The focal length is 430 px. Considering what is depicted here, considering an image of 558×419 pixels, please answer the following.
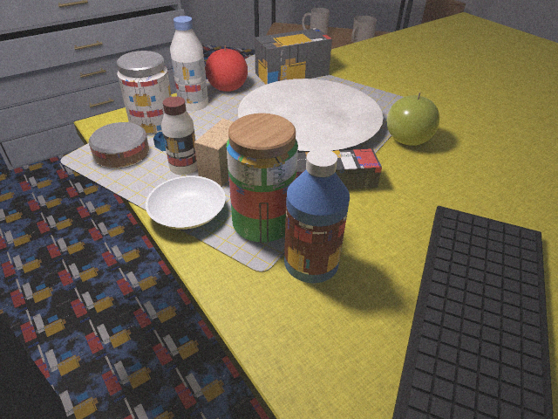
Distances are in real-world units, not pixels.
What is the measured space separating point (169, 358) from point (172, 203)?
2.719ft

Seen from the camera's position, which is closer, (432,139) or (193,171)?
(193,171)

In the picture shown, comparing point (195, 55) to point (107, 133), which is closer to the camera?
point (107, 133)

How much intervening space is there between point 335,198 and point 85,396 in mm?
1084

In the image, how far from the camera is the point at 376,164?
0.606 metres

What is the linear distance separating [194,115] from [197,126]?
0.037 metres

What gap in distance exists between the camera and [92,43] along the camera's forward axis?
1749mm

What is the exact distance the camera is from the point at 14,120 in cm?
180.9

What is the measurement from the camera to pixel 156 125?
71.2 cm

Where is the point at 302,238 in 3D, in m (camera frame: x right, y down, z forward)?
(0.024, 0.031, 0.456)

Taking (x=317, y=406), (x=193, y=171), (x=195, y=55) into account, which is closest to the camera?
(x=317, y=406)

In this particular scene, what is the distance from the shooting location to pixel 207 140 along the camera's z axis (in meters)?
0.596

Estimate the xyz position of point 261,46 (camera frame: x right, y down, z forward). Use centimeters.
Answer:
(-3.3, -31.5, 83.4)

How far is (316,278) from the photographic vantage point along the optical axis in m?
0.494

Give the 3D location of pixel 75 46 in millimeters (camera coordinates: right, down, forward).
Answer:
(-807, -645, 1704)

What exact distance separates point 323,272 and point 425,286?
0.113 meters

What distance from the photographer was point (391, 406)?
0.394 metres

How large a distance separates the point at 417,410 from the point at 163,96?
0.568 m

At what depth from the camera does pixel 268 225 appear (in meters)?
0.516

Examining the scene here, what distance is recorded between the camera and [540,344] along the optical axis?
425mm

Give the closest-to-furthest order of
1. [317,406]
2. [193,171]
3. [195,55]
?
[317,406] < [193,171] < [195,55]

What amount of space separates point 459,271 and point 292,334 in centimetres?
20.7
